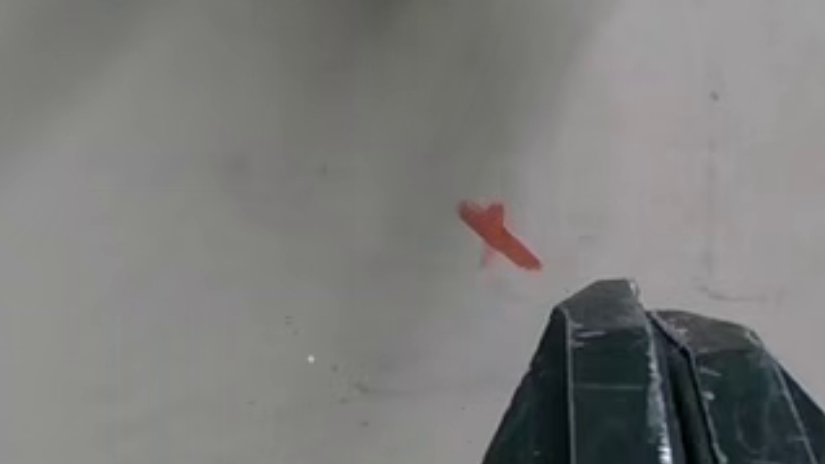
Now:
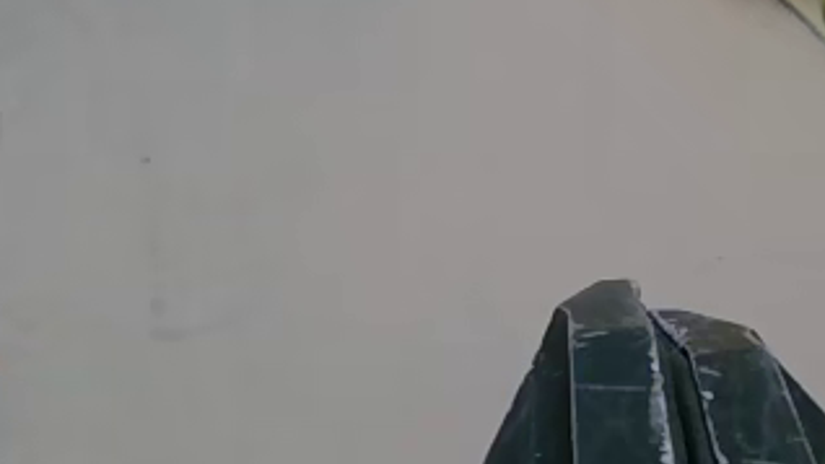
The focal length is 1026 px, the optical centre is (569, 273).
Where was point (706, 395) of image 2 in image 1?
on the gripper
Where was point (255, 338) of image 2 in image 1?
[791, 333]
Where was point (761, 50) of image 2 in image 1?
out of view
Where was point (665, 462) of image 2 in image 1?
on the gripper
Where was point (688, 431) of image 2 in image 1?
on the gripper
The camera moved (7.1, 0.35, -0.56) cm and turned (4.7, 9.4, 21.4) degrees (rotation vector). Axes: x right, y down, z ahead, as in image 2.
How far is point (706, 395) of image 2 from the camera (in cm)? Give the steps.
In image 1: it moves with the camera, so can't triangulate
Estimated depth ≈ 7.4 cm
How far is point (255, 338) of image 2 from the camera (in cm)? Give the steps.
In image 1: (791, 333)
Lens distortion: small
Corrected for the turn = (791, 333) rotated by (-4.7, -9.4, -21.4) degrees = (646, 361)
Shift in x = 646 - 255 = 391 px
Pixels from centre = 646 - 569 = 77 px
Depth = (focal length * move right - pixels from centre * move ahead) / shift = (1026 * 7.1 - 77 * (-0.56)) / 391 = (7284.6 - (-43.12)) / 391 = 7327.72 / 391 = 18.7 cm
